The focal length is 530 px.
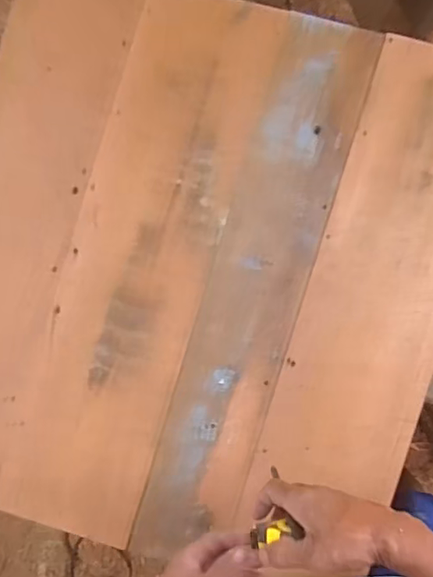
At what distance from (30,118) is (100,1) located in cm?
17.8

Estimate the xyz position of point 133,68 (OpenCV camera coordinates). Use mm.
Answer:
(-107, -271, 723)

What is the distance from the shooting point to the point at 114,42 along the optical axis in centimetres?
72.7

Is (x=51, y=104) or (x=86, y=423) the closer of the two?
(x=86, y=423)

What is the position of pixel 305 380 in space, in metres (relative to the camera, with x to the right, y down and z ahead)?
(0.110, 0.120, 0.645)

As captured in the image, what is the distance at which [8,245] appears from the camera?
685 millimetres

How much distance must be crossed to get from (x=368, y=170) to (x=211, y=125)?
202mm

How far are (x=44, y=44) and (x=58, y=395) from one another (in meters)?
0.449

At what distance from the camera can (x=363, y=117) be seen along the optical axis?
0.688 meters

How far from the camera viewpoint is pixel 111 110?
2.348ft

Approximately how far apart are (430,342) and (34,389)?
49.8 centimetres

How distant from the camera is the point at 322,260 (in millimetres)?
663

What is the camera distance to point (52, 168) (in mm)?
702

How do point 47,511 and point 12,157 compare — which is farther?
point 12,157

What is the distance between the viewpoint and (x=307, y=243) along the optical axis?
2.193 ft

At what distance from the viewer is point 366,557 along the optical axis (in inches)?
16.35

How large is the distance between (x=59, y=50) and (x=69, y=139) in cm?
11.4

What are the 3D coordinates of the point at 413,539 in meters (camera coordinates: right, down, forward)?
(0.164, 0.211, 0.412)

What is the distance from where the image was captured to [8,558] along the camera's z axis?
124.1cm

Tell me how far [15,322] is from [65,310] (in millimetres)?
67
